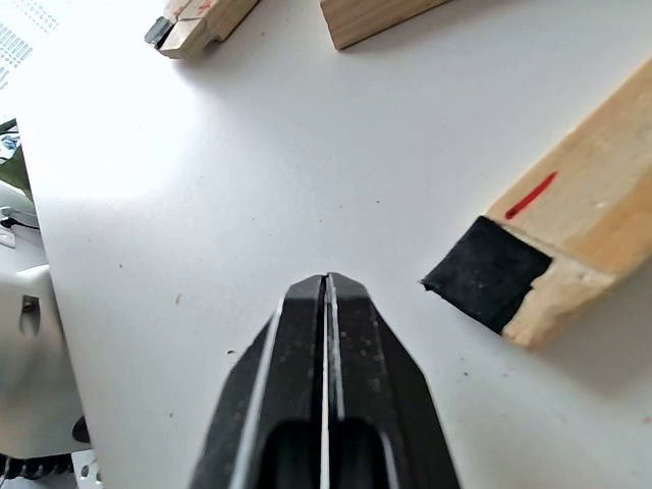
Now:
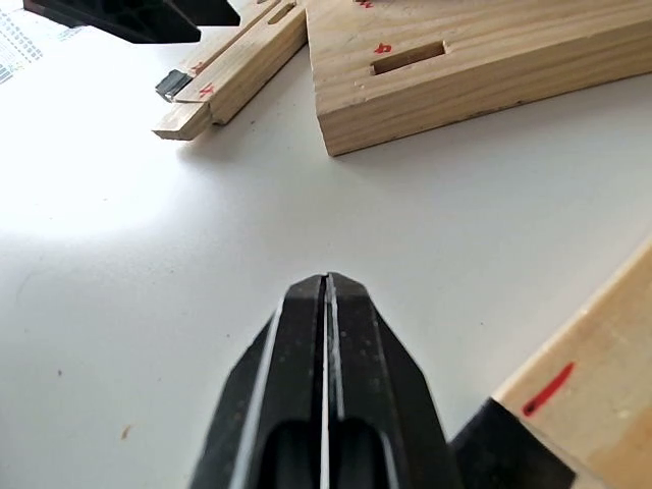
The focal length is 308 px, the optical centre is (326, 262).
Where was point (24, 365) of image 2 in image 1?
[88, 266]
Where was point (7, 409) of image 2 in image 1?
[77, 300]
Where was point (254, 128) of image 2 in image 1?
[263, 39]
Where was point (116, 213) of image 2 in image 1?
[147, 137]
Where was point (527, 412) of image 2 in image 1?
[508, 216]
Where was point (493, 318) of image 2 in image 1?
[492, 167]
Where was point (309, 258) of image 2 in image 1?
[319, 146]
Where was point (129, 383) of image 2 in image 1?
[175, 266]
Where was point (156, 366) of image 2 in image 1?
[195, 250]
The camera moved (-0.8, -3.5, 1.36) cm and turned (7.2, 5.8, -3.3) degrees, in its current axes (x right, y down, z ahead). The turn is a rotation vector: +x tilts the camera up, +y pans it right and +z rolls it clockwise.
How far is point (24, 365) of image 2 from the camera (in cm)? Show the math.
Same point in image 1: (88, 266)
Lens distortion: small
With the camera's turn undone = (88, 266) rotated by (-7.2, -5.8, 3.3) degrees = (31, 291)
Disparity in y = 291 - 365 = -74 px
Pixels from centre = 291 - 262 = 29 px
Depth = (focal length × move down - pixels from centre × move ahead) / disparity = (308 × (-3.5) - 29 × 1.36) / (-74) = (-1078 - 39.44) / (-74) = -1117.44 / (-74) = 15.1 cm
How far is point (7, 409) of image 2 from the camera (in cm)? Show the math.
Same point in image 1: (77, 300)
Lens distortion: too large to triangulate
Depth by eye ≈ 14.0 cm
